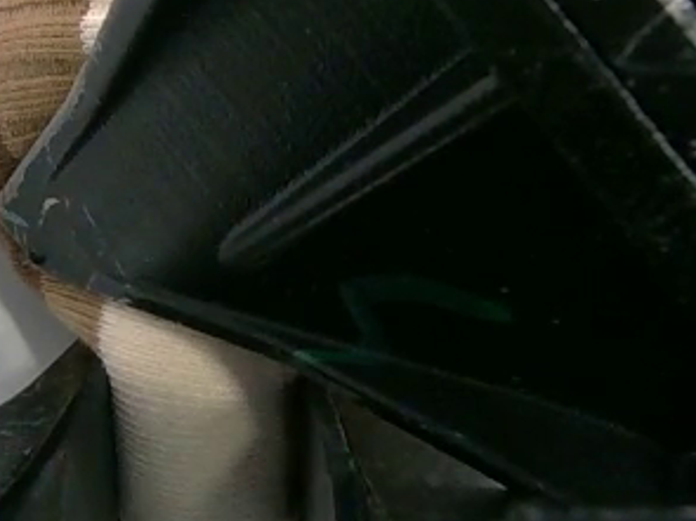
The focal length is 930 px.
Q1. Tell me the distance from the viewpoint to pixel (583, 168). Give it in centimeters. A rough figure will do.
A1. About 7 cm

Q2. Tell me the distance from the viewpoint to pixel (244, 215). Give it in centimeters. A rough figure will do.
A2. About 9 cm

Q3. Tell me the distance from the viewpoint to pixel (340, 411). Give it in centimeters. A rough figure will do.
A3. About 10 cm

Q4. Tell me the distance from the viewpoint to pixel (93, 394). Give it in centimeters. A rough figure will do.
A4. About 11 cm

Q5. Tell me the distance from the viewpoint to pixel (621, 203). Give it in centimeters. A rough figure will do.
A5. About 7 cm

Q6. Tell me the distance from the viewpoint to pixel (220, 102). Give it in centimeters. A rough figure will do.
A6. About 8 cm

